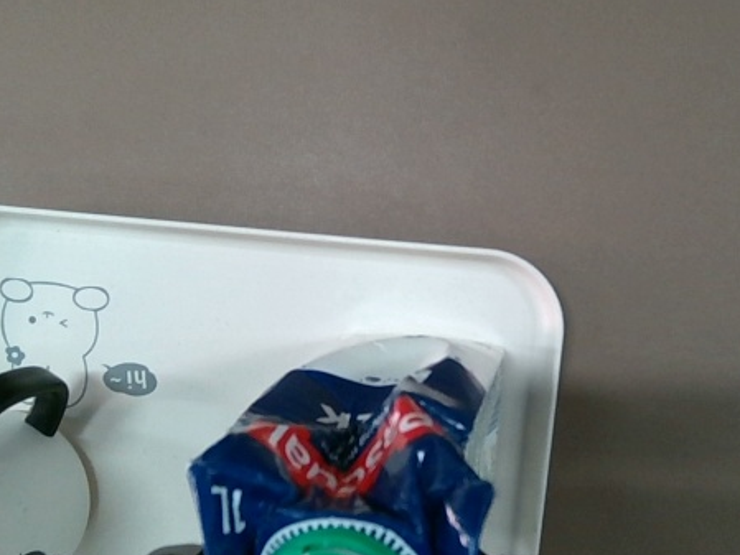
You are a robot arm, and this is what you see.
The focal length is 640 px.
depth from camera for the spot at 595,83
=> 0.278 m.
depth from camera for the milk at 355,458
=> 0.114 m.
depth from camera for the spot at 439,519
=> 0.105 m.
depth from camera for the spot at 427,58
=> 0.290 m.
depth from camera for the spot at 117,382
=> 0.316 m.
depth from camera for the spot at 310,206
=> 0.300 m.
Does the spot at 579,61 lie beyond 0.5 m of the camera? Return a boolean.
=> False
